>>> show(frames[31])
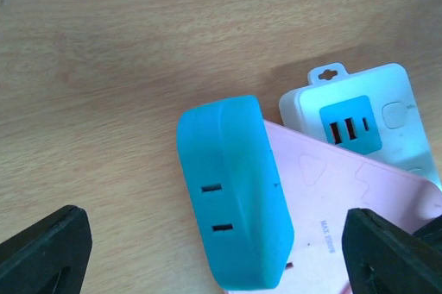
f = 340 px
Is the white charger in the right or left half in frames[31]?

right

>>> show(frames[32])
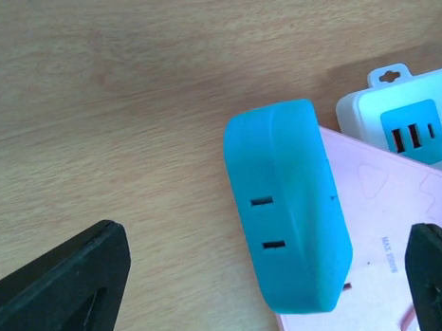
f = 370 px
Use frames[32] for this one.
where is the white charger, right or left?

right

